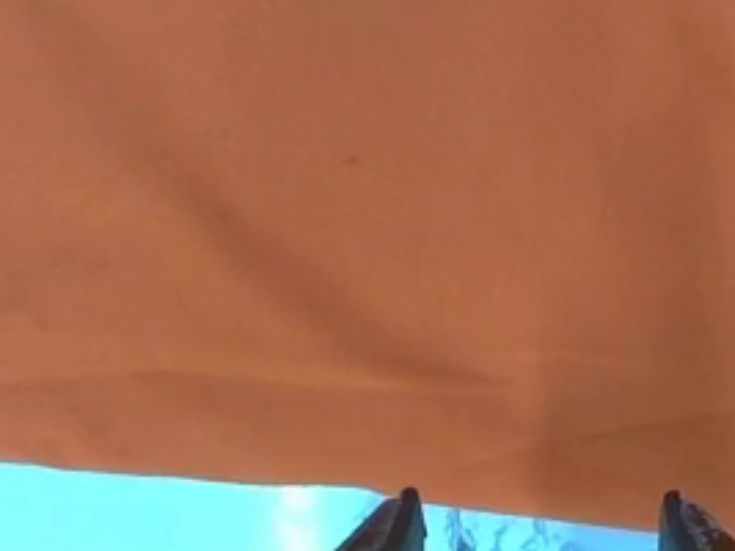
> Let me know the depth of point (166, 472). I need it in mm. Digits only.
212
> What's the length of the vector from point (384, 370) to point (166, 472)? I need it in mm. Digits only.
47
> Which of the two, point (1, 20) or point (670, 141), is further from the camera?
point (1, 20)
> How far away does point (384, 370) sit from the point where this was shot? I need it in mm. Digits only.
201
> Estimate the camera's range to point (659, 494). I need it in mm. Digits only.
190
> What is the depth value of point (227, 130)? I need it in mm. Digits only.
207
> What's the camera's distance to point (711, 287)? I need it in mm. Digits only.
187
